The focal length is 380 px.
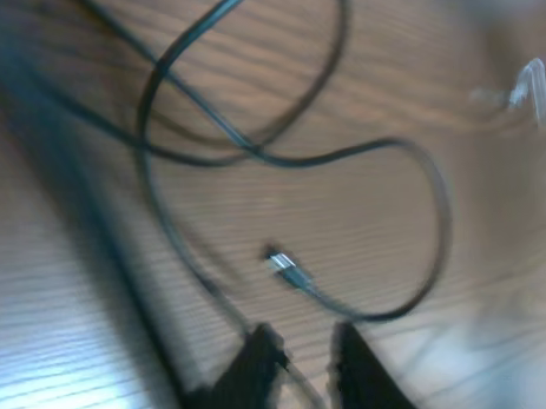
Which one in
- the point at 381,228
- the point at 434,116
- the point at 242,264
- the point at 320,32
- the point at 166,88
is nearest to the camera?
the point at 166,88

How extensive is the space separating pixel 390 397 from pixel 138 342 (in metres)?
0.165

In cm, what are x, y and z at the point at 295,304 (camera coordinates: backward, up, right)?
(-24.9, -6.5, 1.5)

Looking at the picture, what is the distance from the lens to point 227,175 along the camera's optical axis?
22.6 cm

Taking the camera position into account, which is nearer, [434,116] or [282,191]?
[282,191]

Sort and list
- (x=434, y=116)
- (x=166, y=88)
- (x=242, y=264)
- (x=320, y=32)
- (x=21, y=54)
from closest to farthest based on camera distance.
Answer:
(x=21, y=54)
(x=166, y=88)
(x=242, y=264)
(x=320, y=32)
(x=434, y=116)

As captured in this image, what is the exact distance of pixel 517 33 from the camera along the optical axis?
1.494 ft

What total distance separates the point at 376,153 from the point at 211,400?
265 mm

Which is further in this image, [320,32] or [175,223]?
[320,32]

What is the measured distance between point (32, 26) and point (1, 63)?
0.021 meters

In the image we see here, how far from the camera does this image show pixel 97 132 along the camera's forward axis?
0.620ft

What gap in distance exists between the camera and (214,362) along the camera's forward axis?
21.6 cm

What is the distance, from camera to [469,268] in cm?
37.0

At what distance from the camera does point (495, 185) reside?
408mm

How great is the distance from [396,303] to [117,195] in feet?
0.742

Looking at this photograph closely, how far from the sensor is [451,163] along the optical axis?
0.358 meters

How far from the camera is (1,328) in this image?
0.166 metres

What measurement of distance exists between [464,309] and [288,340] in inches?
8.43

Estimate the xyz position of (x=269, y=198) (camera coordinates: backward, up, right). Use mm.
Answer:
(-241, 4, -2)

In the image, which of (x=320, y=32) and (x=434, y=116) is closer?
(x=320, y=32)

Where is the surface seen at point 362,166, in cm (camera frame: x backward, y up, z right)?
(-28.9, 2.9, 6.9)

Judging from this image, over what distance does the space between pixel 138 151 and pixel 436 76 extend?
11.24 inches

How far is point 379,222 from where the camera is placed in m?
0.297
